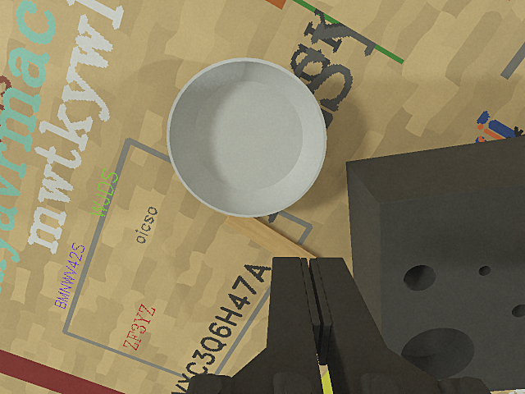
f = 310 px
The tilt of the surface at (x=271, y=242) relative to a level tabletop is 0 degrees.
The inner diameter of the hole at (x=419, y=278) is 1.5cm.
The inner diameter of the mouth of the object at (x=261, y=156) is 8.4cm.
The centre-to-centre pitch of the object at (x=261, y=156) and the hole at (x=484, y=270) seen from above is 12.2cm.
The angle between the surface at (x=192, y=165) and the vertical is 40 degrees.
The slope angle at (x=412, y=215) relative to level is 0 degrees.
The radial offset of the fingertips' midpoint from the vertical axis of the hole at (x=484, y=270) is 9.1cm.
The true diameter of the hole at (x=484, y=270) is 0.5cm.
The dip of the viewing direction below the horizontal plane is 68 degrees.
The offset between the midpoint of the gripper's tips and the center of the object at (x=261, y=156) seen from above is 3.2cm.
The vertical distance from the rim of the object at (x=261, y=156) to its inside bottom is 1.6cm.
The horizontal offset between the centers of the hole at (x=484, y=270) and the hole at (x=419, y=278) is 2.9cm.
